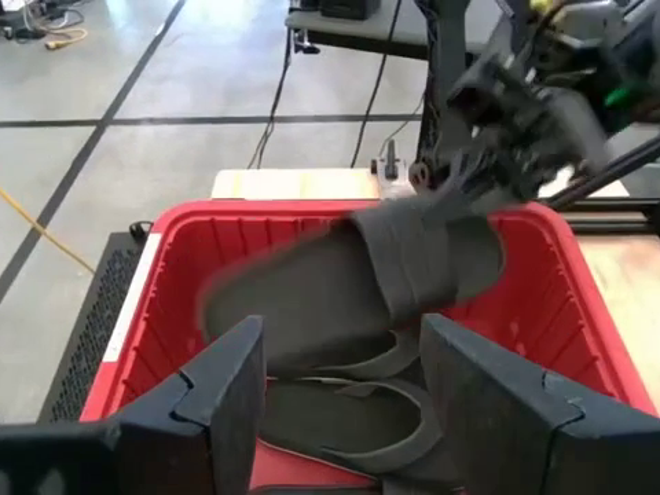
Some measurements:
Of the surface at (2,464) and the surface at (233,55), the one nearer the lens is the surface at (2,464).
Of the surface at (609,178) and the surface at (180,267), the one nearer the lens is the surface at (180,267).
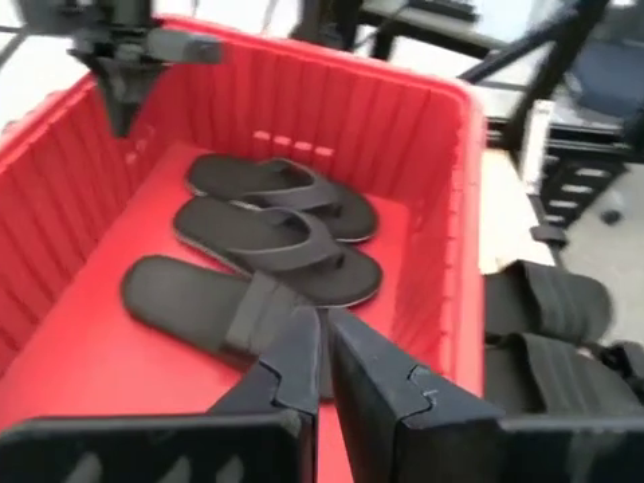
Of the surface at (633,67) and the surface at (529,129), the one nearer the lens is the surface at (529,129).
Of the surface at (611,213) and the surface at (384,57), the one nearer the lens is the surface at (384,57).
